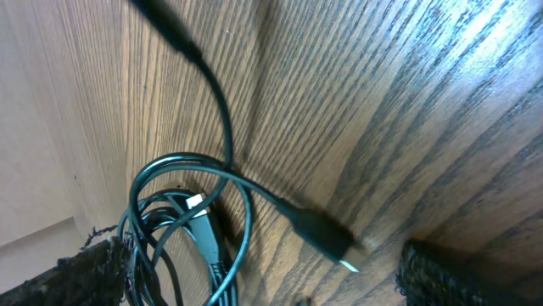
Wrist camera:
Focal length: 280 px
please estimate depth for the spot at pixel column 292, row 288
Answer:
15 centimetres.
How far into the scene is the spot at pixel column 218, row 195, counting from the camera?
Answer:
16 centimetres.
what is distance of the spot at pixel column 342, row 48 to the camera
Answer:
9 centimetres.
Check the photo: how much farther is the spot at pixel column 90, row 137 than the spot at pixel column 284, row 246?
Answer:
20 centimetres.
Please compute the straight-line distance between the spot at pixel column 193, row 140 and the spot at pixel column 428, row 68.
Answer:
13 centimetres.
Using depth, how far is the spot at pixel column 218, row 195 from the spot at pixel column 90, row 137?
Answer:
27 centimetres.
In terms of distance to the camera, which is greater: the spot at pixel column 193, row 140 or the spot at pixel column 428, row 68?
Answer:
The spot at pixel column 193, row 140.
